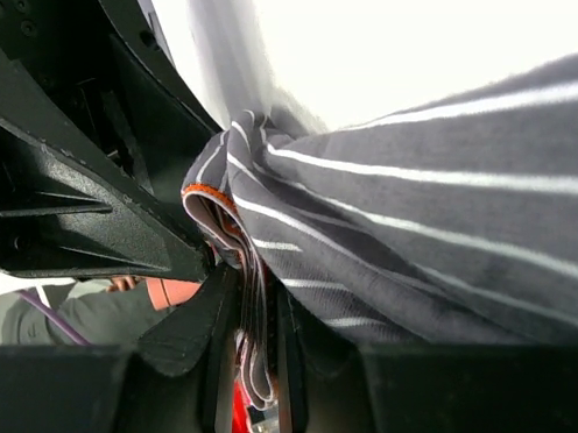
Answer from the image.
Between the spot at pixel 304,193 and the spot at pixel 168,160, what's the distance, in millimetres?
Around 93 mm, point to point.

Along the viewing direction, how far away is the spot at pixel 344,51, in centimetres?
Somewhere near 7.6 cm.

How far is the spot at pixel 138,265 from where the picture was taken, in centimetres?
I'd say 14.3 cm.

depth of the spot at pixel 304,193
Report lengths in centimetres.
Estimated at 10.3 cm.

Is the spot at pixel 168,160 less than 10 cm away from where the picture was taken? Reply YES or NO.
NO

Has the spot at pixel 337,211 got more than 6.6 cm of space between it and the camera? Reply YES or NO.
YES

